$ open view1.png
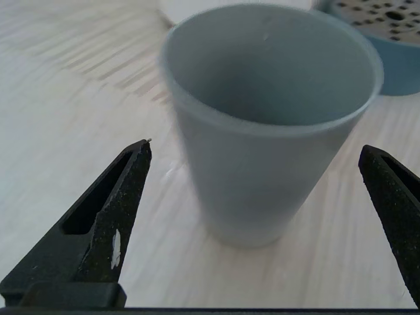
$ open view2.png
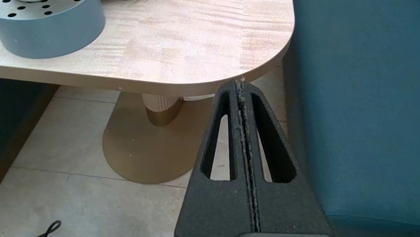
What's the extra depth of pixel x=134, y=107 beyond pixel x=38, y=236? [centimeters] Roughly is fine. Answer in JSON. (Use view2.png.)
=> {"value_cm": 27}
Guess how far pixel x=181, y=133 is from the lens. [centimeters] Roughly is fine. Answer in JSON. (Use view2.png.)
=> {"value_cm": 110}
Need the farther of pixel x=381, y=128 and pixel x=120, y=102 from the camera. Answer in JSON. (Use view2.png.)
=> {"value": "pixel x=120, y=102"}
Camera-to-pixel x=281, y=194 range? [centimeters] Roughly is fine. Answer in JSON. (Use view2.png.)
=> {"value_cm": 8}
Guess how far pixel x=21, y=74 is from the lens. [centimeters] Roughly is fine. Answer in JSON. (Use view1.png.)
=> {"value_cm": 28}
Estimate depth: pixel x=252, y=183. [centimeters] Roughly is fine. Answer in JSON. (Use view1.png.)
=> {"value_cm": 11}
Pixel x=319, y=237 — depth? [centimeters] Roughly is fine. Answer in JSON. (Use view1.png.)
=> {"value_cm": 17}
